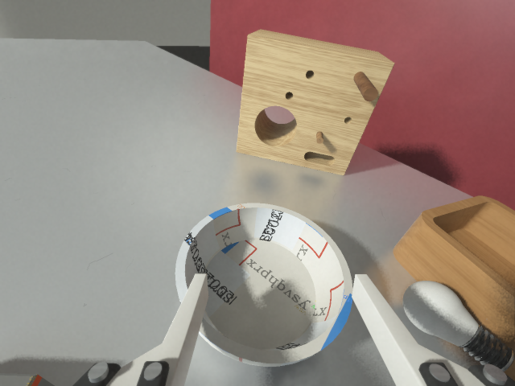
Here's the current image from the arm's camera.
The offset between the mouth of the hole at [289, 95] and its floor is 0.6 inches.
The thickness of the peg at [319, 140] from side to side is 0.3 inches.
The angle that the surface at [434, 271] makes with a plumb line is 0°.
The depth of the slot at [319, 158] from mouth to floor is 0.7 inches.
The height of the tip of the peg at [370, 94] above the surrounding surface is 2.1 inches.
